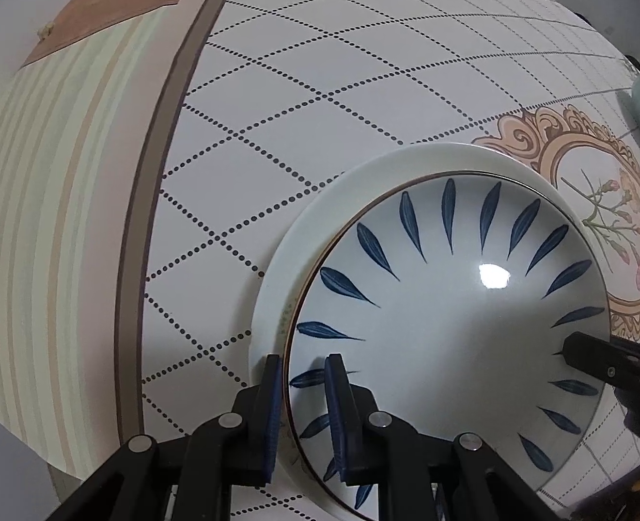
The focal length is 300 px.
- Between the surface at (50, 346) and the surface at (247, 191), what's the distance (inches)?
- 8.0 inches
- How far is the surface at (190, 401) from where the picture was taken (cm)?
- 15.4 centimeters
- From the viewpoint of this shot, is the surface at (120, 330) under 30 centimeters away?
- yes
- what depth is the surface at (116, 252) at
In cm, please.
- 16.4 centimeters
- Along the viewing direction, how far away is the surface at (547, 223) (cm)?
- 12.2 centimeters
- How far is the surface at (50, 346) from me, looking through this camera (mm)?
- 157 millimeters
